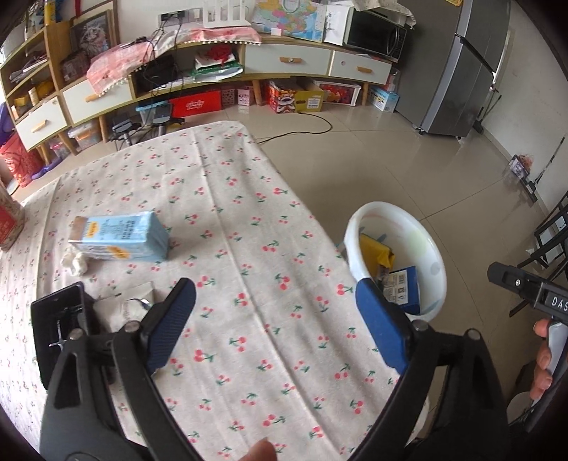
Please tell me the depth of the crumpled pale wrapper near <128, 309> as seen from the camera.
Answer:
16.2 cm.
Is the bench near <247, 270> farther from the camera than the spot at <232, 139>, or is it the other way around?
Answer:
The spot at <232, 139>.
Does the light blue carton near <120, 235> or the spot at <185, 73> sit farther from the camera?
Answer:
The spot at <185, 73>.
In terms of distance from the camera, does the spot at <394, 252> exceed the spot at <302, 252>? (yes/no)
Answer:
Yes.
